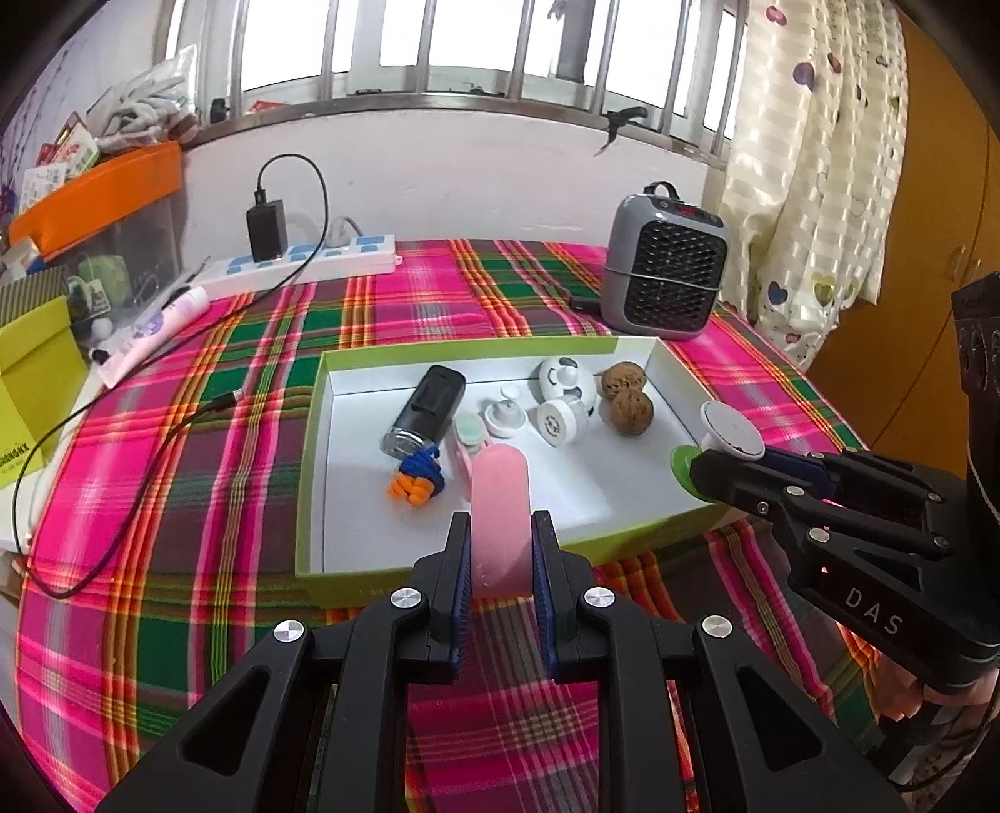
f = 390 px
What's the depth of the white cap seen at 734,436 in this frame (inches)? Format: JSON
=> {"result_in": 5.2}
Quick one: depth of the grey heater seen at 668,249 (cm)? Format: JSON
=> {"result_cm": 27.6}
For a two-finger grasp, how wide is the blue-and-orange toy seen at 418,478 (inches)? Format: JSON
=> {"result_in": 1.1}
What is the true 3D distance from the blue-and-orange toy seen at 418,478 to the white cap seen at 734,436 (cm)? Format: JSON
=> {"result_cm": 14.3}
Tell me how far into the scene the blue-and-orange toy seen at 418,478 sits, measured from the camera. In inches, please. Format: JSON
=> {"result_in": 7.1}
